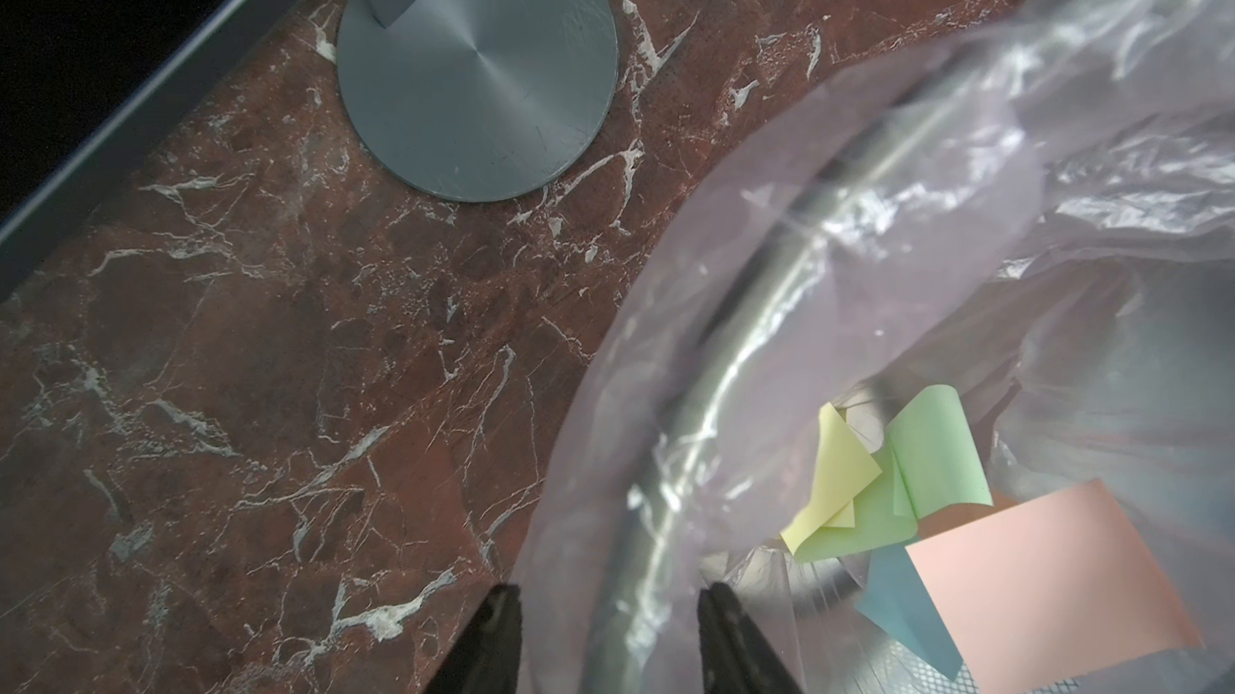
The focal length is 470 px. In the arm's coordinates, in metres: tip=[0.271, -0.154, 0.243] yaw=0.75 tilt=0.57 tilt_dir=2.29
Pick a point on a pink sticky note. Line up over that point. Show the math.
Pink sticky note: at (1054, 595)
Where the gripper would land: (608, 601)
Gap right in the image ≈ 0.166 m
Gap up in the image ≈ -0.030 m
Image right, in the arm's axes = (cos(yaw), sin(yaw)) = (cos(0.75), sin(0.75)) = (0.732, 0.682)
Image up, in the arm's axes = (-sin(yaw), cos(yaw)) = (-0.682, 0.732)
Move = gap right × image right + gap up × image up = 0.166 × (0.732, 0.682) + (-0.030) × (-0.682, 0.732) = (0.142, 0.091) m
Target = tip + move = (0.271, -0.154) + (0.142, 0.091) = (0.413, -0.063) m
Length of the move = √(0.142² + 0.091²) = 0.169 m
Lined up before the move (within 0.02 m)? 0.169 ≥ 0.02, so no
